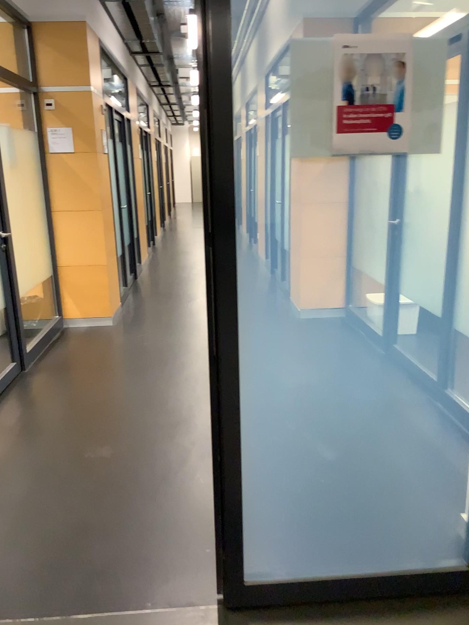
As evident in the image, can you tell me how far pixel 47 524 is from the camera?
2.25 m

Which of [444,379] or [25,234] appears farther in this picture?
[25,234]

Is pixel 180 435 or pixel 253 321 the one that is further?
pixel 180 435

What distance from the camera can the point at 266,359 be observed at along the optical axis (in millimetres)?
1593

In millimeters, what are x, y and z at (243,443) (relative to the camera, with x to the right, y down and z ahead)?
(28, 393, 1627)

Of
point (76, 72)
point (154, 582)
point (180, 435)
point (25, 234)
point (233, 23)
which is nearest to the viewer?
point (233, 23)

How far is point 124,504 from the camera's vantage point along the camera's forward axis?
7.80ft

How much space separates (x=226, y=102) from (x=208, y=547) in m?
1.62

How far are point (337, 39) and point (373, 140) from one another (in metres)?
0.27

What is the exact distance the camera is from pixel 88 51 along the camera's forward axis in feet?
14.8

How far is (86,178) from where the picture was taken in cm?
475

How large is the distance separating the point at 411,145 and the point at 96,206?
3.80 m

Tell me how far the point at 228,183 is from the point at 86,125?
3.65 meters

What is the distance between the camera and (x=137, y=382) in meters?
3.72

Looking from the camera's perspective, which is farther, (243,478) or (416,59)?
(243,478)

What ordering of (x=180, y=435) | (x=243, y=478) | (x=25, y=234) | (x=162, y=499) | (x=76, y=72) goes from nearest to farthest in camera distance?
(x=243, y=478) < (x=162, y=499) < (x=180, y=435) < (x=25, y=234) < (x=76, y=72)

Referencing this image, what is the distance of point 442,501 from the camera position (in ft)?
5.68

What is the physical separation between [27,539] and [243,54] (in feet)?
6.40

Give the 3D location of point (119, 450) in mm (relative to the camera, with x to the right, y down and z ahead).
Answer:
(-601, 721, 2822)

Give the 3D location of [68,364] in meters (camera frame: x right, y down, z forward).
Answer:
(-1.26, 0.39, 4.09)

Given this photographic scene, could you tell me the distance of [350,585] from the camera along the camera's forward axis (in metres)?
1.81

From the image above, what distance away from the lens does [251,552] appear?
5.71 ft

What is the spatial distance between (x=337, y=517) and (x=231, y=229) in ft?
3.20
